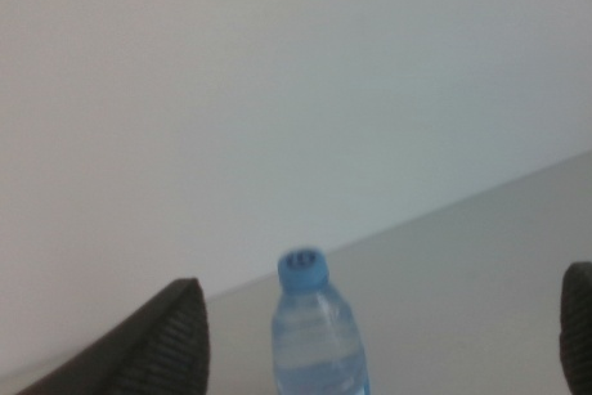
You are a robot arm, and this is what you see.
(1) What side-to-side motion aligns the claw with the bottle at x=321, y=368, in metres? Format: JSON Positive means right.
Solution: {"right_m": -0.037}
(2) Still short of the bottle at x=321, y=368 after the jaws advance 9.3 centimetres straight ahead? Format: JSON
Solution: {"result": true}
